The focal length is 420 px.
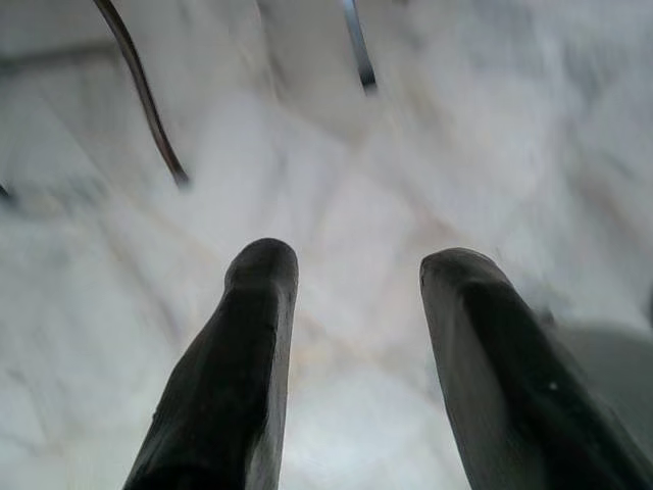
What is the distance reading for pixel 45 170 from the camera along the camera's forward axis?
0.85 meters

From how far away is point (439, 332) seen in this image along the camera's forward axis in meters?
0.09

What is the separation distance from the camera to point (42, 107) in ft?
2.82

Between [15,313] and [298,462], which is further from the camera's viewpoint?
[15,313]

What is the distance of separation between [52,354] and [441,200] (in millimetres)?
806

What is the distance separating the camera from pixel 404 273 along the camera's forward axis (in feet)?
2.16

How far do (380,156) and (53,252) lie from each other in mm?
681

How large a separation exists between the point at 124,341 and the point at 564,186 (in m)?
0.81

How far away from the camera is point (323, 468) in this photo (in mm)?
669

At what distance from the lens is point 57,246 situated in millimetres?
832

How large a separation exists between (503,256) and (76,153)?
0.83m

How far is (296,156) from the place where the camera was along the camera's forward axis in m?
0.71

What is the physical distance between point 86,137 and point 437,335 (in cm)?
93.6

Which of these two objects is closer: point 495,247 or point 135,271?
point 495,247

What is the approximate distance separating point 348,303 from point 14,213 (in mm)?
733

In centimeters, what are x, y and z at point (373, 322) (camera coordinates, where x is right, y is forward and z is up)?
(6.7, 66.3, -12.4)

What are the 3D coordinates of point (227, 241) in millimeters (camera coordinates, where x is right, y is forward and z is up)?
(-184, 727, 5)

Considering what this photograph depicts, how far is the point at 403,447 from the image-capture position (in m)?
0.65

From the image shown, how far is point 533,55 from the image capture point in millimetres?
644

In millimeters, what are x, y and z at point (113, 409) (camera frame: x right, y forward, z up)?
(-417, 786, -316)
